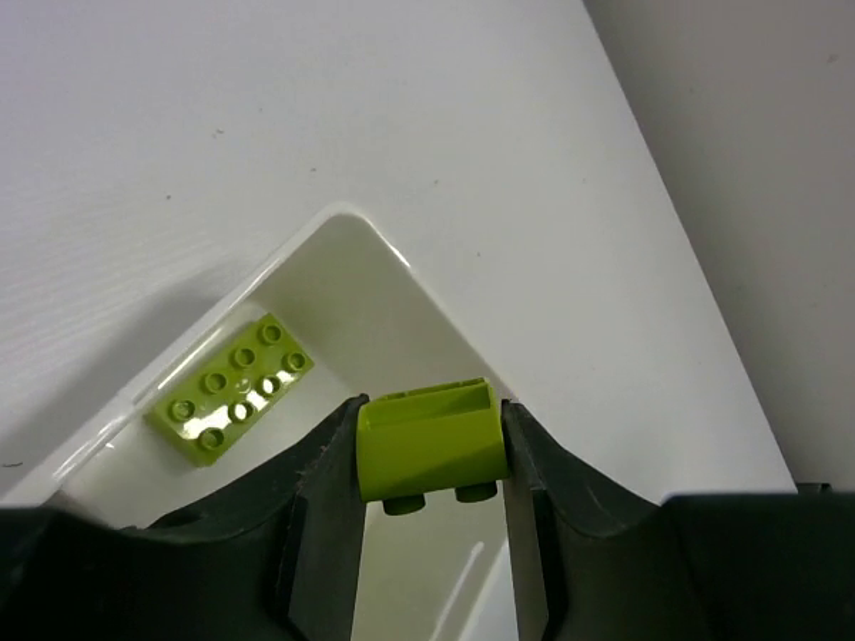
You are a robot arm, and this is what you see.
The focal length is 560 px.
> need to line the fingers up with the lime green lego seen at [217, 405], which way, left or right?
left
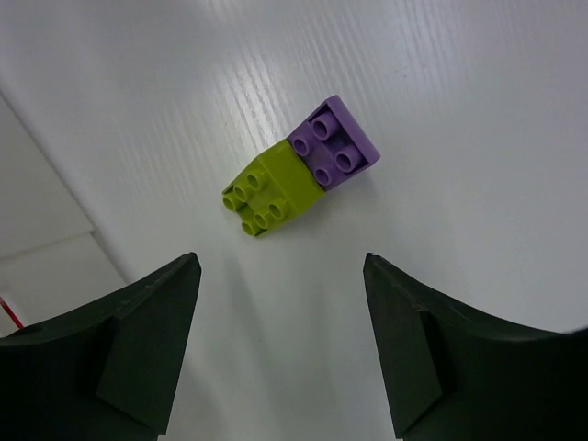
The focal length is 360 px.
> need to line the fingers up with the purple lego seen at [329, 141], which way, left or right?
right
